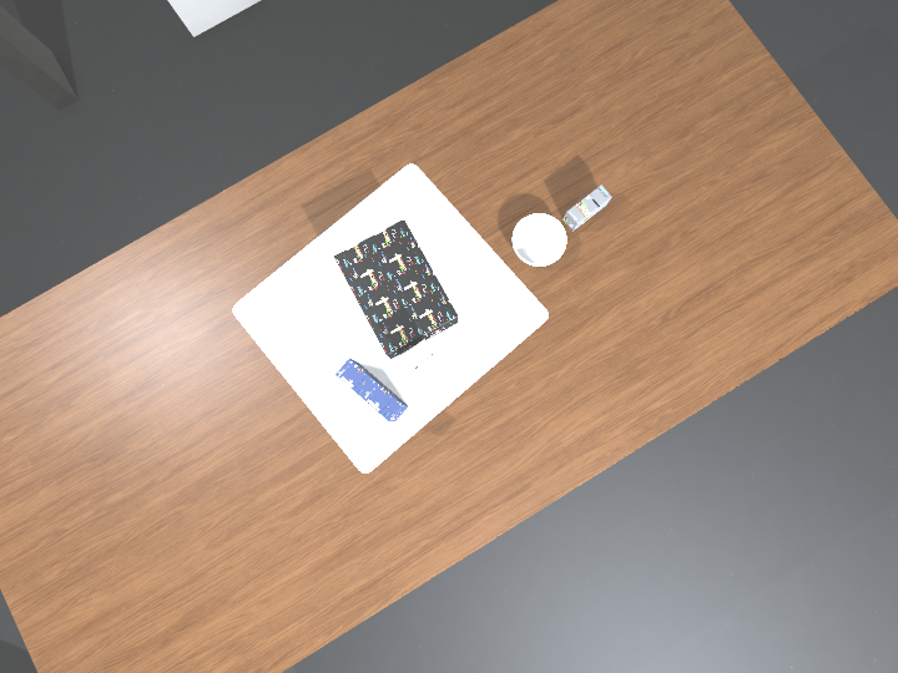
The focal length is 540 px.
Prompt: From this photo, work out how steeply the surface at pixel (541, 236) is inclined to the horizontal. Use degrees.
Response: 0 deg

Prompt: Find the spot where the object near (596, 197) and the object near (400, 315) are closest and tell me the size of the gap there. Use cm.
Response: 28.0 centimeters

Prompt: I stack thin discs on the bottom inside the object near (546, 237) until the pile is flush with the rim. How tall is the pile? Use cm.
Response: 2.3 centimeters

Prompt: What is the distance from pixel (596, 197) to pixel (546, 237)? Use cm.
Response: 11.8 centimeters

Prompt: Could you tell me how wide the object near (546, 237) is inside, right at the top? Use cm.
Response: 9.8 centimeters

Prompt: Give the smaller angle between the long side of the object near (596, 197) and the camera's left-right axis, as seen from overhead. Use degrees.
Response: 38 deg

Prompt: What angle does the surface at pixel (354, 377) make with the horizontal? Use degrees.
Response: 0 deg

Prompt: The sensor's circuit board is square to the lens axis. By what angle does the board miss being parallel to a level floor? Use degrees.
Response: 8 deg

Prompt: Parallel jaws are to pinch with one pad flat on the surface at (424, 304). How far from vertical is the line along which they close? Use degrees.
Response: 0 deg

